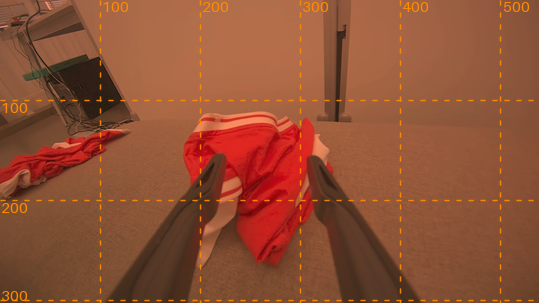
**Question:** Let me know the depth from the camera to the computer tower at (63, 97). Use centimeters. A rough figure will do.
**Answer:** 176

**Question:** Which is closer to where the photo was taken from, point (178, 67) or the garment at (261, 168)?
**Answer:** garment at (261, 168)

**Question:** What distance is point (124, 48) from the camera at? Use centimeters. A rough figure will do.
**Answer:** 85

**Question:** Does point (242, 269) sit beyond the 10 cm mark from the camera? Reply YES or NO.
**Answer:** YES

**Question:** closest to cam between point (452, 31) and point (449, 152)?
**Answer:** point (449, 152)

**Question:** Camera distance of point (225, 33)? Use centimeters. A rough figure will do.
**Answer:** 66

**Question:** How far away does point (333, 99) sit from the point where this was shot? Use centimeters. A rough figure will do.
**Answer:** 67

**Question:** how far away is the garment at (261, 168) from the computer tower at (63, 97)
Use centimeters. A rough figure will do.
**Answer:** 245

